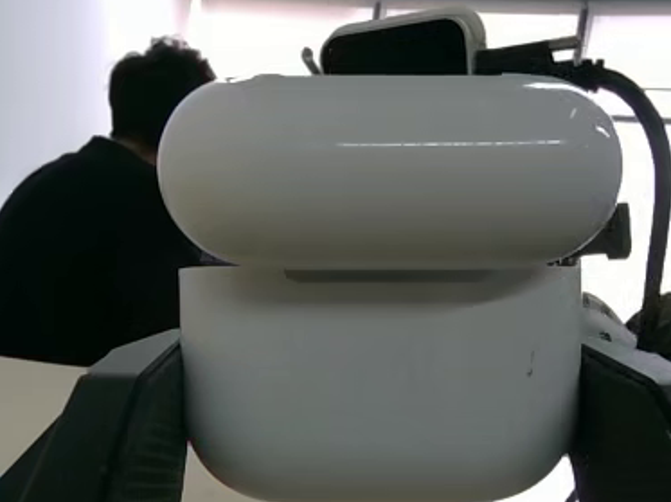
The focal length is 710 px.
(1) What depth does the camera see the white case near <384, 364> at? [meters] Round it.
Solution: It's about 0.08 meters away.
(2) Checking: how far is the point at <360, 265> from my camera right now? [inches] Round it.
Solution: Estimated at 3 inches.
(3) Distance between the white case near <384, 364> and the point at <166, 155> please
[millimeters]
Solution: Roughly 35 millimeters in a straight line.
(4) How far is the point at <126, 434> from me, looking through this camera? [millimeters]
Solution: Its depth is about 68 millimeters.
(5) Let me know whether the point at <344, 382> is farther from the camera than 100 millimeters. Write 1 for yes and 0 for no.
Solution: 0
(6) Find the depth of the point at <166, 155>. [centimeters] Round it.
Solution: 8 centimeters.
